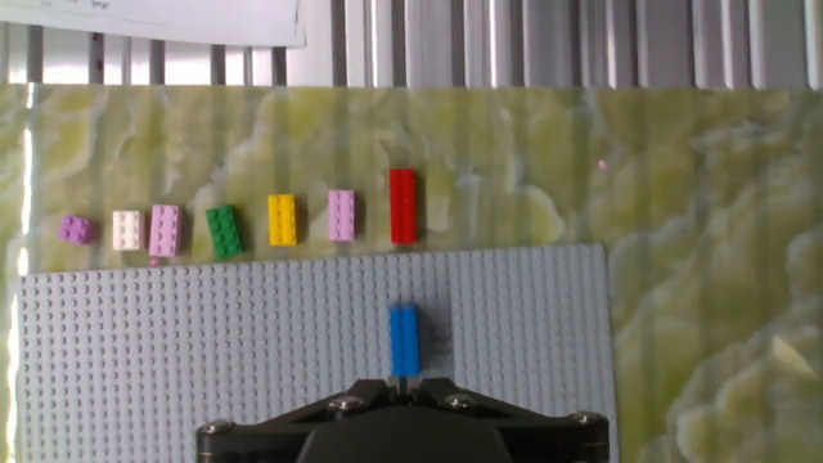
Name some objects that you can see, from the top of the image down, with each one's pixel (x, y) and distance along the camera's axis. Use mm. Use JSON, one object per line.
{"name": "red lego brick", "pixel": [403, 180], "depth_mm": 372}
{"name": "pink lego brick", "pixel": [341, 203], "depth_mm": 370}
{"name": "yellow lego brick", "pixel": [280, 207], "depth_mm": 368}
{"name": "green lego brick", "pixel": [220, 220], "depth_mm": 368}
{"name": "pink lego brick", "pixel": [165, 224], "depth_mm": 366}
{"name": "white lego brick", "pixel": [129, 226], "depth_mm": 366}
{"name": "pink lego brick", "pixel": [77, 230], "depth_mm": 365}
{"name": "gray lego baseplate", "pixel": [117, 365], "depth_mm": 371}

